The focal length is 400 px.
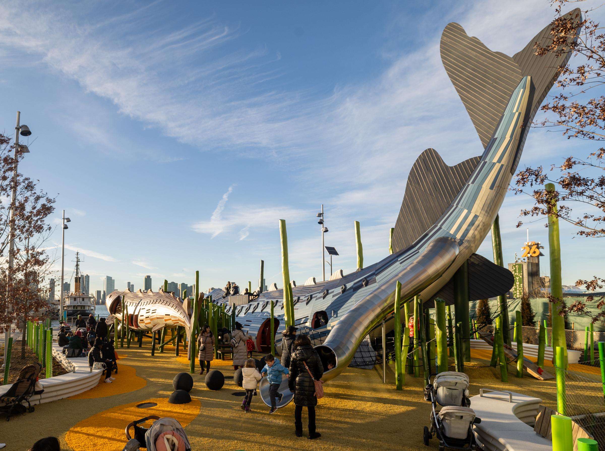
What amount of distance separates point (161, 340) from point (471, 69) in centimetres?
1745

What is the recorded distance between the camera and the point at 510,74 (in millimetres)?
15398

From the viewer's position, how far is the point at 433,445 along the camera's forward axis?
6.22m

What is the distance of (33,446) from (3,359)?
518 inches

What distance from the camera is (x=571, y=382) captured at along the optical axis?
9.94 meters

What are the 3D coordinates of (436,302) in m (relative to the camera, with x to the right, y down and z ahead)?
(3.42, 1.96, 10.28)

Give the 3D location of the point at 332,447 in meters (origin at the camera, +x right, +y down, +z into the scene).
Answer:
(0.46, 3.38, 6.16)

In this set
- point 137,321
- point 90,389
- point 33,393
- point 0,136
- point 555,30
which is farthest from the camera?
point 137,321

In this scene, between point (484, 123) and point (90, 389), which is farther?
point (484, 123)

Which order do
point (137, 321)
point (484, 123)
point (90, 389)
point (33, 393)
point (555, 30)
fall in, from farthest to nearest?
1. point (137, 321)
2. point (484, 123)
3. point (90, 389)
4. point (33, 393)
5. point (555, 30)

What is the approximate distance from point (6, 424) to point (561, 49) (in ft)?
38.2

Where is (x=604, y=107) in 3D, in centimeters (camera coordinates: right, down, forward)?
(454, -178, 607)

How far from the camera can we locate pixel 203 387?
10266mm

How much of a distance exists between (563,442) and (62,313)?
37876 mm

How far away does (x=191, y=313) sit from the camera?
620 inches

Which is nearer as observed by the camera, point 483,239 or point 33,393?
point 33,393

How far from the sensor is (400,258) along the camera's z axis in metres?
14.5

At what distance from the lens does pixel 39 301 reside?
1341cm

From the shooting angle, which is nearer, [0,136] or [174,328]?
[0,136]

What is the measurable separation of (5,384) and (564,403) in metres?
11.8

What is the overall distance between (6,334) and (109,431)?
6917 millimetres

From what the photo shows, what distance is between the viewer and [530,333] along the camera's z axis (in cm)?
1936

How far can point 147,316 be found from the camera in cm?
1812
